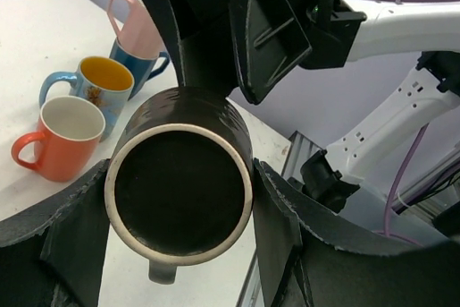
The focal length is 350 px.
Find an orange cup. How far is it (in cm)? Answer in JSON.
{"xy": [63, 139], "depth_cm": 41.7}
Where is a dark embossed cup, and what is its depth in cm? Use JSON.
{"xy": [178, 123], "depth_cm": 11.2}
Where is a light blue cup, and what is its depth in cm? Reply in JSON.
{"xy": [93, 87], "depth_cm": 49.1}
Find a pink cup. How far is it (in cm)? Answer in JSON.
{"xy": [138, 24], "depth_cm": 57.3}
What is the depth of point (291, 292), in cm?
7.9
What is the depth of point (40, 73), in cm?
62.5
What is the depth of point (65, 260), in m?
0.089
